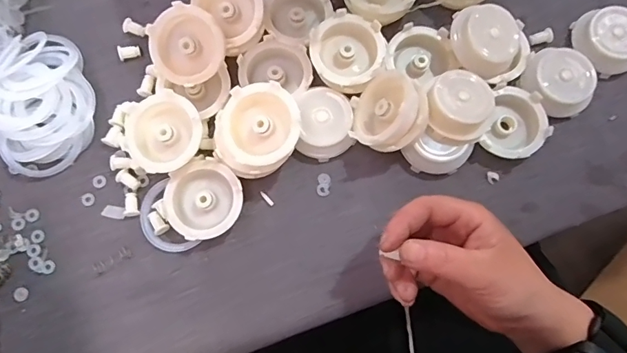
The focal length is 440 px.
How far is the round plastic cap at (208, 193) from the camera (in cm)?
31.2
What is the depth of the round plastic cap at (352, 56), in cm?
32.3
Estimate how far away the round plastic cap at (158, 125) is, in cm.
31.2
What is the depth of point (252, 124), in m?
0.289
